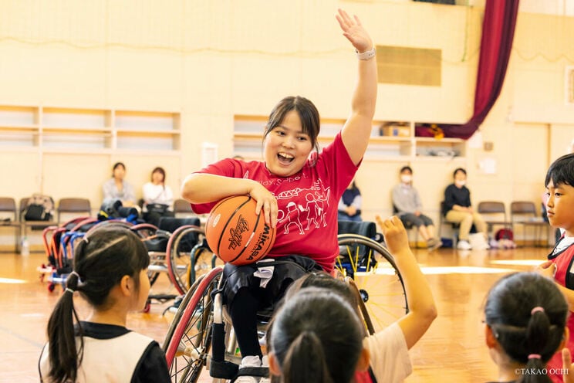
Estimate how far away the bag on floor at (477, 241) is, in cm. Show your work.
Endpoints: (469, 241), (487, 241)
Real span ≈ 28.0 cm
Span in pixels = 487 - 469 = 18 px
Focal length ≈ 740 px
Distance = focal length × real span / span in pixels = 740 × 28.0 / 18 = 1151.1 cm
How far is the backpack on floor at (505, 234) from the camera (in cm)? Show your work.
Endpoints: (494, 234), (513, 234)
Real span ≈ 29.1 cm
Span in pixels = 513 - 494 = 19 px
Distance = focal length × real span / span in pixels = 740 × 29.1 / 19 = 1133.4 cm
